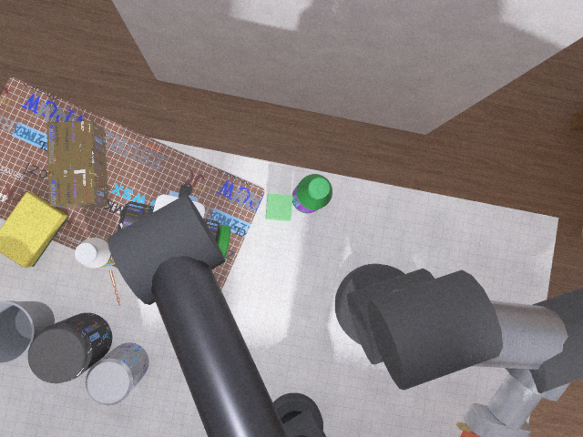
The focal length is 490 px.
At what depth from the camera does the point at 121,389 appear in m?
0.695

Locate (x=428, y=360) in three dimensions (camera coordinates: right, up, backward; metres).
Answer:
(0.149, -0.155, -0.531)

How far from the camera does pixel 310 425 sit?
0.710m

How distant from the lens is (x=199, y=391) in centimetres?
37.1

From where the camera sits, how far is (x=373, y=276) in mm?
822

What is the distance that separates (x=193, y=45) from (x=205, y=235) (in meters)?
1.063

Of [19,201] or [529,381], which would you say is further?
[19,201]

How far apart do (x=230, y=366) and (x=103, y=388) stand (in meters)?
0.407

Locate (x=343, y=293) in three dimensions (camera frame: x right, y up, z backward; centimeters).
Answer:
(8.7, -12.5, -81.6)

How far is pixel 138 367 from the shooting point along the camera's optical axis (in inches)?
29.13

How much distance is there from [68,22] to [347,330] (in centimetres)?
150.9

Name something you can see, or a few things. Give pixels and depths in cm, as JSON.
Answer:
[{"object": "cup", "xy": [21, 327], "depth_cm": 80.0}, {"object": "block", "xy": [279, 207], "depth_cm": 80.9}, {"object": "bottle", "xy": [94, 253], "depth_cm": 71.0}, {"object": "jar", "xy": [69, 348], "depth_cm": 68.3}]

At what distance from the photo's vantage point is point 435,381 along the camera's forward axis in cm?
85.7

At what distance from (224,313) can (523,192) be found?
1679 millimetres

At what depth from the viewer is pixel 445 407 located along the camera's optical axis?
856 mm

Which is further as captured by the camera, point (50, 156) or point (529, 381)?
point (50, 156)

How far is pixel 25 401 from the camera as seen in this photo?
798 millimetres

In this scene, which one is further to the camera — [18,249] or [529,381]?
[18,249]
